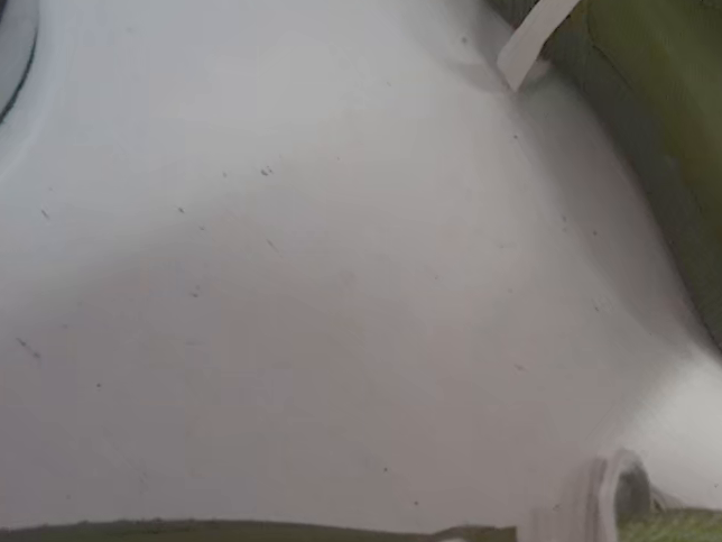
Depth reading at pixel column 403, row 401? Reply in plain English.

Somewhere near 220 millimetres.

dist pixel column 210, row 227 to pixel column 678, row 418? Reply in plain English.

About 157 millimetres.

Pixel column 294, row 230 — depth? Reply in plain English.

Around 235 millimetres.

